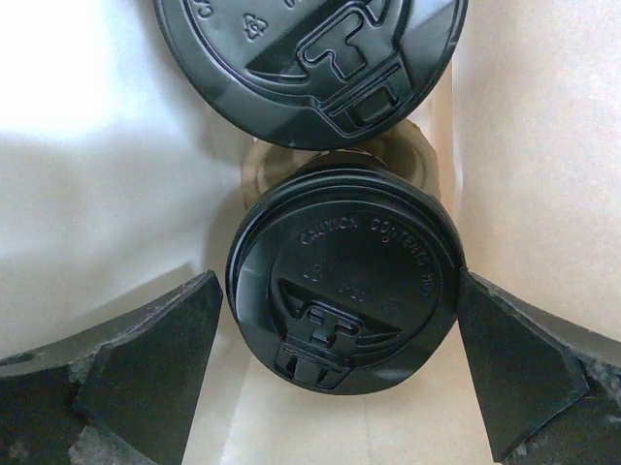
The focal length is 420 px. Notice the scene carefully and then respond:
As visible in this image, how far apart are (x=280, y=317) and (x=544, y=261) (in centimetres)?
11.3

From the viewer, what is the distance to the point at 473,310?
125 millimetres

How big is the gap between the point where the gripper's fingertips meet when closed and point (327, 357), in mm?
28

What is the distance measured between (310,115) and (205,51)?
35 mm

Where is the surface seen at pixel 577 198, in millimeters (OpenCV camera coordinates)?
(101, -13, 151)

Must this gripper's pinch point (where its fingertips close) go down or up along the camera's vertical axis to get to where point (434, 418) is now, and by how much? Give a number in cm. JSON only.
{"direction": "down", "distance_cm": 6.1}

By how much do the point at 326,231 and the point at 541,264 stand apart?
101mm

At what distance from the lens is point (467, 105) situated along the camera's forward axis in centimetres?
15.6

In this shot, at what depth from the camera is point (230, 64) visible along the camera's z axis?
0.125 meters

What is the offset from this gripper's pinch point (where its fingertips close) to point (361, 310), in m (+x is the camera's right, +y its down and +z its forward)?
(0.008, 0.010, -0.005)

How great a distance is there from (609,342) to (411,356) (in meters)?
0.075

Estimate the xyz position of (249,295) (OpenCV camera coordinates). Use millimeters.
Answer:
(-20, 22, 145)

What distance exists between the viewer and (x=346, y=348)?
14.9 cm

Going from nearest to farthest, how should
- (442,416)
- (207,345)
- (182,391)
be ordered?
(182,391) < (207,345) < (442,416)

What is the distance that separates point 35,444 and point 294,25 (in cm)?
11.0

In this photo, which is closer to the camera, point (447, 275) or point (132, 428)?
point (132, 428)

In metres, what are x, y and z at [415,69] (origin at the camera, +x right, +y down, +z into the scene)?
(0.031, -0.048, 0.121)

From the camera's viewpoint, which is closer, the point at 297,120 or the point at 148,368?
the point at 148,368

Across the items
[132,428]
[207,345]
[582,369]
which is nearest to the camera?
[582,369]

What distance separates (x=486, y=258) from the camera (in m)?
0.187

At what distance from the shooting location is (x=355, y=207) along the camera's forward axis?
130 millimetres

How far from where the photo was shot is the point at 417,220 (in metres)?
0.130

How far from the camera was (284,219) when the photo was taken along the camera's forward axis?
134 mm

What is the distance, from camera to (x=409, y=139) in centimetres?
15.8

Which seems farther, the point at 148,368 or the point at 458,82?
the point at 458,82

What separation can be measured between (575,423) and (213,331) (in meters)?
0.109

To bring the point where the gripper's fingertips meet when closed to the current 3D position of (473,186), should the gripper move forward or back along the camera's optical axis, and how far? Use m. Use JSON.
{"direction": "forward", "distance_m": 0.028}
